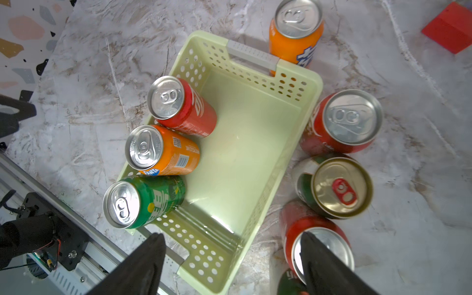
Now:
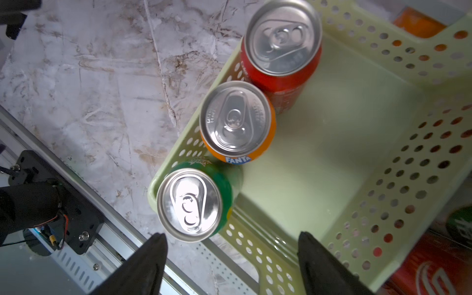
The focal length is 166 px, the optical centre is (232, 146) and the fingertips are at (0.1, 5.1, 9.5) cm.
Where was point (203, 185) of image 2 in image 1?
[130, 191]
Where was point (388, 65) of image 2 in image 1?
[271, 93]
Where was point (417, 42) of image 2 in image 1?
[271, 79]
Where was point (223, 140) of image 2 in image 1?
[139, 161]
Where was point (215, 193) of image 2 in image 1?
[136, 194]
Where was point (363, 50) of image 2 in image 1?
[253, 85]
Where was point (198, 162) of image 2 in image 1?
[129, 177]
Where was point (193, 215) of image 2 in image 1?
[124, 211]
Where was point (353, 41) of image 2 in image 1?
[246, 81]
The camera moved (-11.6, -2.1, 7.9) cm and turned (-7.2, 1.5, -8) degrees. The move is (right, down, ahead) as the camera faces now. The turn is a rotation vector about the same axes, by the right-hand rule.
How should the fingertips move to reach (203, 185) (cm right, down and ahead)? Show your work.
Same point in image 1: (130, 191)
Lens distortion: small
Without the rotation = (130, 191) rotated by (7.2, -1.5, 8) degrees = (122, 155)
Disparity in x = 122 - 203 = -81 px
Pixels from centre = 122 - 232 = -110 px
Depth = (focal length × move right - pixels from centre × move ahead) / disparity = (166 × (-11.6) - (-110) × 7.9) / (-81) = (-1925.6 - (-869)) / (-81) = -1056.6 / (-81) = 13.0 cm
Right of the camera ≈ -2.3 cm
Down from the camera ≈ 2.9 cm
Offset = (right, down, depth) - fingertips = (-2.3, 2.9, 13.0) - (0.1, 5.1, 9.5) = (-2.4, -2.2, 3.5) cm
Between the fingers? no
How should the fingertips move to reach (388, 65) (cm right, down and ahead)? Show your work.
Same point in image 1: (271, 93)
Lens distortion: small
Without the rotation = (271, 93) rotated by (7.2, -1.5, 8) degrees = (277, 75)
Disparity in x = 277 - 388 = -111 px
Pixels from centre = 277 - 232 = 45 px
Depth = (focal length × move right - pixels from centre × move ahead) / disparity = (166 × (-11.6) - 45 × 7.9) / (-111) = (-1925.6 - 355.5) / (-111) = -2281.1 / (-111) = 20.6 cm
Right of the camera ≈ 19.4 cm
Down from the camera ≈ -9.4 cm
Offset = (right, down, depth) - fingertips = (19.4, -9.4, 20.6) - (0.1, 5.1, 9.5) = (19.3, -14.5, 11.1) cm
Between the fingers? no
